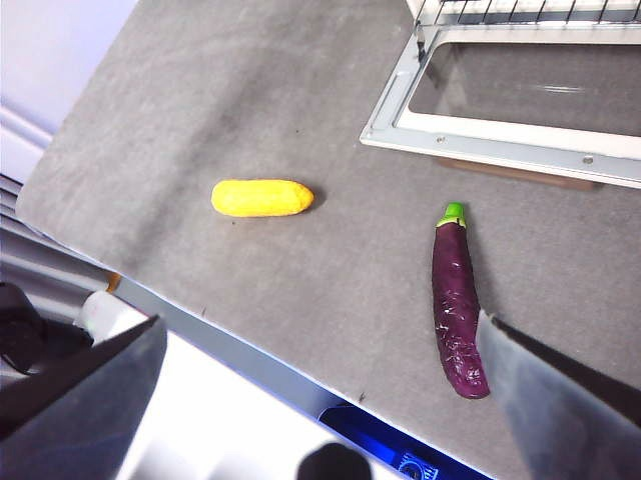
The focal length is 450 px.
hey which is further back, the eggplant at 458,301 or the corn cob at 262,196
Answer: the corn cob
